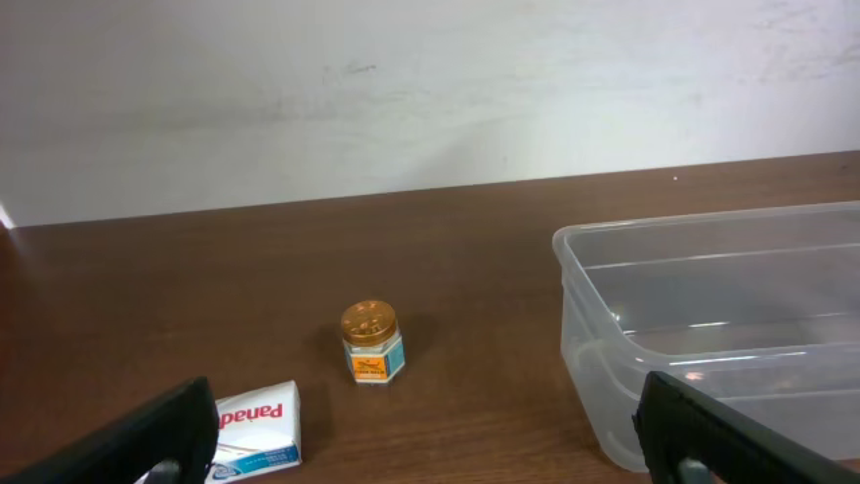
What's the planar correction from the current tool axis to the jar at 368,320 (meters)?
Left 0.043 m, down 0.107 m
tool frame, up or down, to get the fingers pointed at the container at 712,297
Down
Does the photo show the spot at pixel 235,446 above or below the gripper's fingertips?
Below
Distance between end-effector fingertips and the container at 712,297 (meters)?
0.314 m
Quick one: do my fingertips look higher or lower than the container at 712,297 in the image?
Lower
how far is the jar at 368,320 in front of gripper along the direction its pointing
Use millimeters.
174 mm
